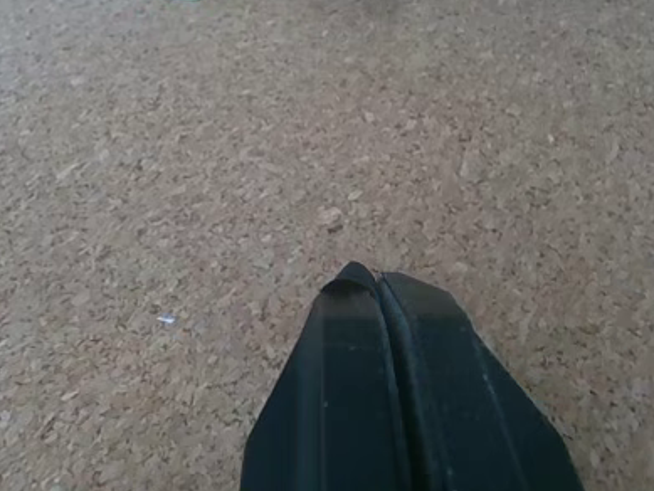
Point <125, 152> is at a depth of 15 centimetres.
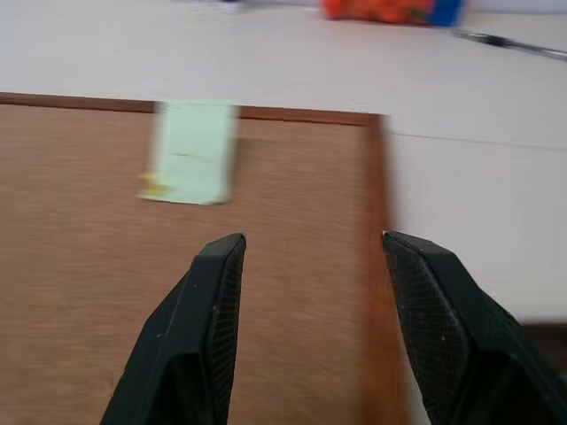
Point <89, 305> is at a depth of 16 centimetres.
